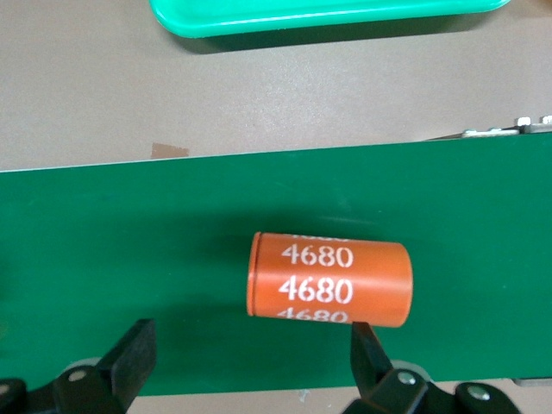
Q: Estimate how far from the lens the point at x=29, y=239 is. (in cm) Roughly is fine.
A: 20
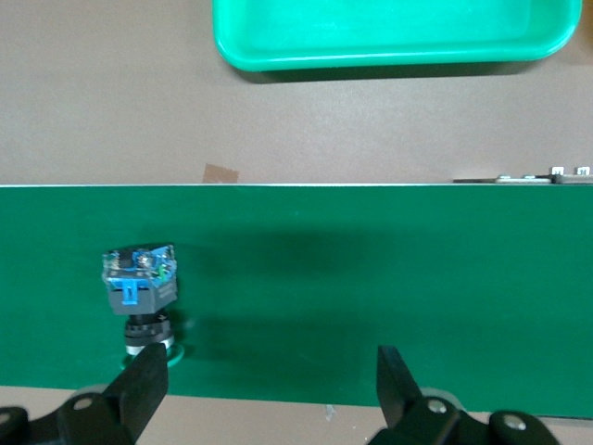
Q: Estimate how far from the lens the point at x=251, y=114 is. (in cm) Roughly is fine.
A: 29
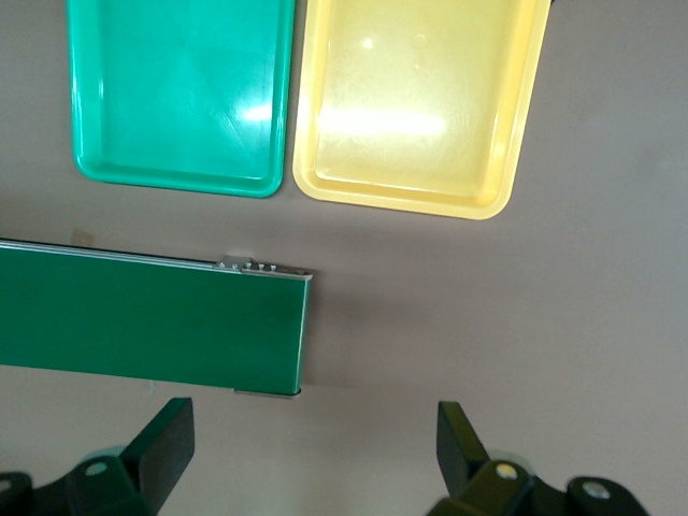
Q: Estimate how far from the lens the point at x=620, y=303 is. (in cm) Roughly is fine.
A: 56
